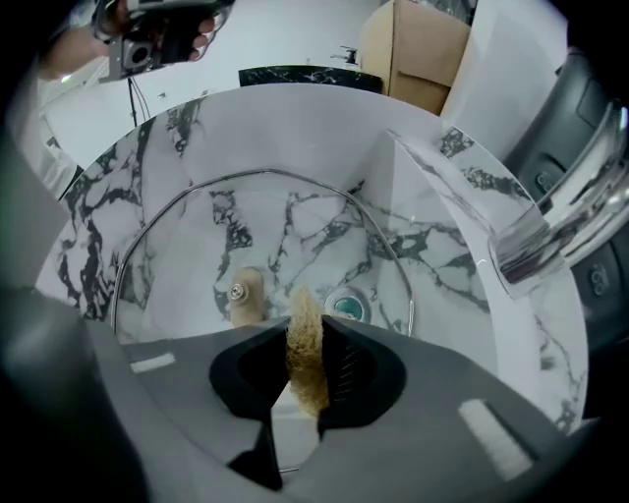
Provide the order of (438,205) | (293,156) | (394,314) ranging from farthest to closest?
(293,156)
(394,314)
(438,205)

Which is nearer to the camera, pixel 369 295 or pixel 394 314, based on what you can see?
pixel 394 314

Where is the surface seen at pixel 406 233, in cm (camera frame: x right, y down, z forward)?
(8.8, -1.2, 12.8)

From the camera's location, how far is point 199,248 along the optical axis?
0.186m

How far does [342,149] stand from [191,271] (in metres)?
0.272

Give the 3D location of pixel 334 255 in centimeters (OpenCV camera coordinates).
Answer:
(2.8, 1.4, 20.1)

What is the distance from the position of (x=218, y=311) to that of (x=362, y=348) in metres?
0.164

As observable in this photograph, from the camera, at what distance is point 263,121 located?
15.2 cm

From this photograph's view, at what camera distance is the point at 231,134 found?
16.1cm

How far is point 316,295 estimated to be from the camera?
172 millimetres

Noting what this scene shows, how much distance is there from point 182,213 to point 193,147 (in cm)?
11.4

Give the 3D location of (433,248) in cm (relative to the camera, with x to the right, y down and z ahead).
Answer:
(8.9, 0.2, 9.2)

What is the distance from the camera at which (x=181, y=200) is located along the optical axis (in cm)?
20.0

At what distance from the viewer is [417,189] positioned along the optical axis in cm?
11.0

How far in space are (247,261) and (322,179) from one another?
0.573 feet

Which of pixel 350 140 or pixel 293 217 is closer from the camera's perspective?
pixel 350 140

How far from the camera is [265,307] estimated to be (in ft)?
0.524

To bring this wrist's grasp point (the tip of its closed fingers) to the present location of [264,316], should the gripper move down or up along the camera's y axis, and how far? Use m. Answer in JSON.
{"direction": "down", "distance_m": 0.028}

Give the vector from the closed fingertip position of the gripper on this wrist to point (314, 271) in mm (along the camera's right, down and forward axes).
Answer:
(8, -20, 81)

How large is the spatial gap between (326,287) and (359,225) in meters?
0.116

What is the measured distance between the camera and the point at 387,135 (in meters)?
0.150

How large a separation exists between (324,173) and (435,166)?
0.158 metres

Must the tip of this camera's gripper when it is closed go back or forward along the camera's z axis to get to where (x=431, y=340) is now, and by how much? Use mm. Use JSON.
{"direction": "back", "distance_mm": 26}

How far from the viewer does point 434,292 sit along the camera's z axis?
3.44 inches

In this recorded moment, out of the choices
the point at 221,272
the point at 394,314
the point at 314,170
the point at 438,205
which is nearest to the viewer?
the point at 438,205

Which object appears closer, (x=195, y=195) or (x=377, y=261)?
(x=377, y=261)

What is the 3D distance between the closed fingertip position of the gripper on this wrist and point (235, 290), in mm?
75
